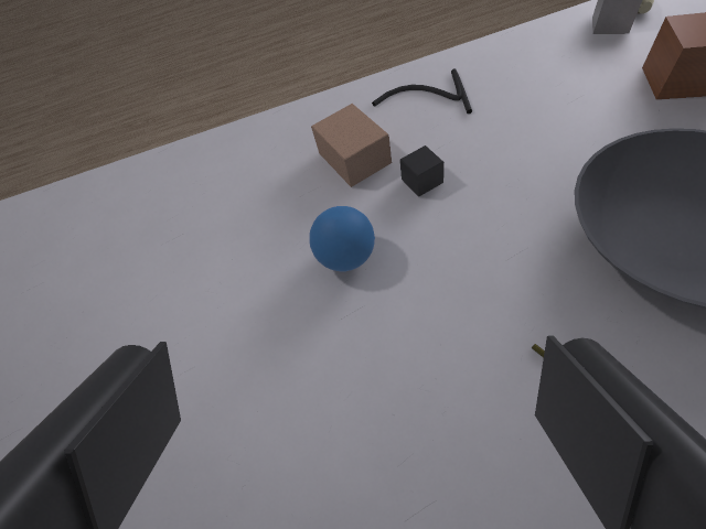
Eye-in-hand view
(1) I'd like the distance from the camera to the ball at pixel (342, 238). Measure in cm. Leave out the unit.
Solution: 32.6
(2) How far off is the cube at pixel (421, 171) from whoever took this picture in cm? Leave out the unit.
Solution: 37.9
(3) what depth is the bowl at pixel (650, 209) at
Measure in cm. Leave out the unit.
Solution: 34.8
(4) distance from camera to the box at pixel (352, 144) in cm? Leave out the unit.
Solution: 39.9
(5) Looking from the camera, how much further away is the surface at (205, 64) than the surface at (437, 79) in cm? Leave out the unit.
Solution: 176.1
